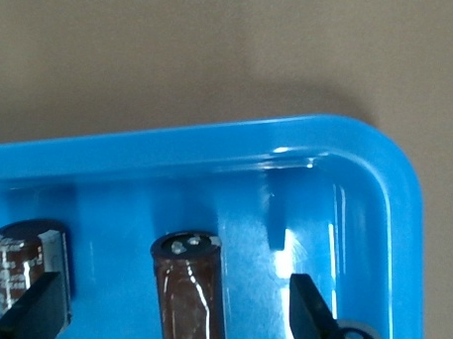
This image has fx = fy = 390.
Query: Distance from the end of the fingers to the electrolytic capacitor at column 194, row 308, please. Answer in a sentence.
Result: Right now, the electrolytic capacitor at column 194, row 308 is 1.8 cm from the gripper tips.
